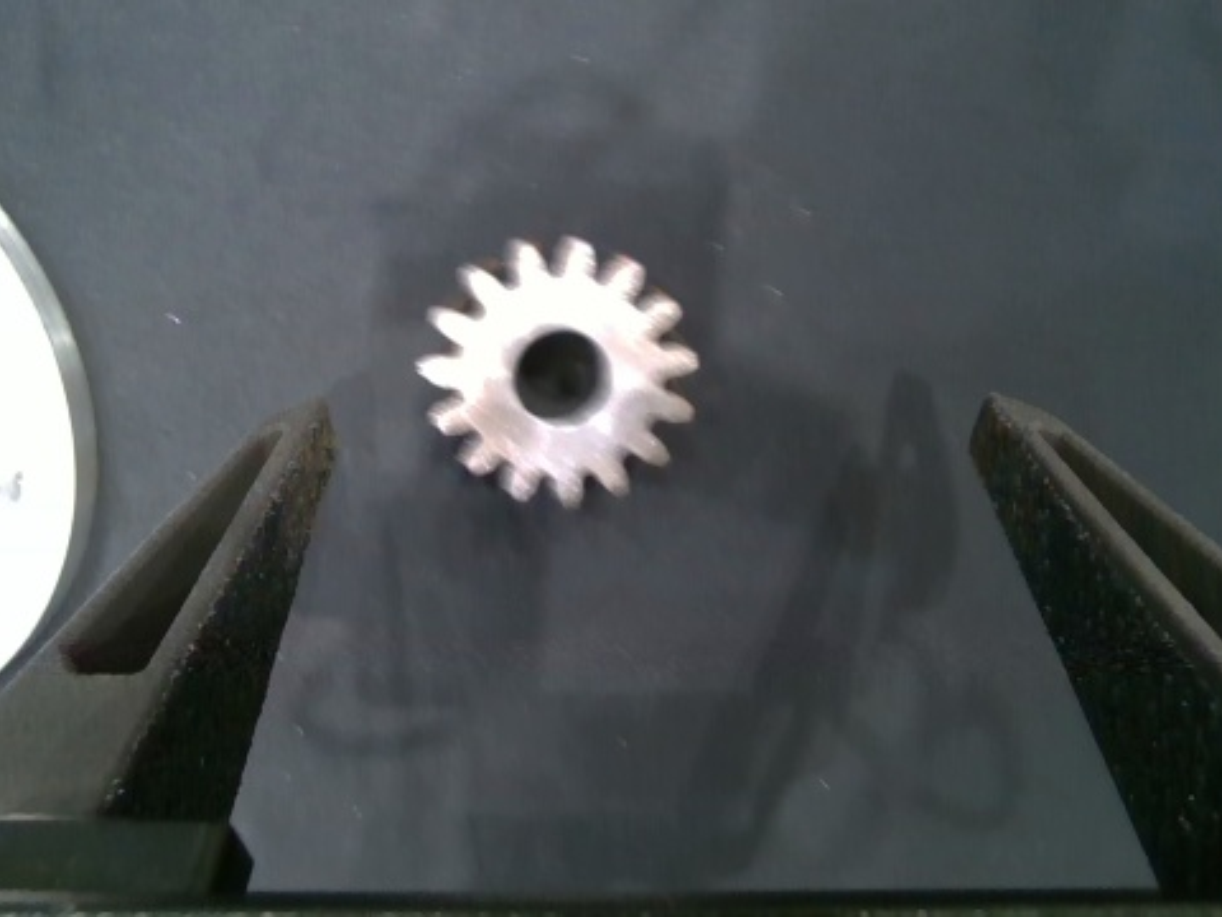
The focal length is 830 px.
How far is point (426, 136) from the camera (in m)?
0.143
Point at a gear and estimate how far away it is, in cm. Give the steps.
Pixel: (579, 416)
Edges: (427, 357), (667, 381)
Size in the image = sqrt((667 - 427)^2 + (381 - 357)^2) = 241 px
Physical size: about 3.9 cm
Distance from the camera = focal length * physical size / size in the image = 830 * 3.9 / 241 = 13.4 cm
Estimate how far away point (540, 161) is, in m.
0.144
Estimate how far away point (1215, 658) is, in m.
0.077
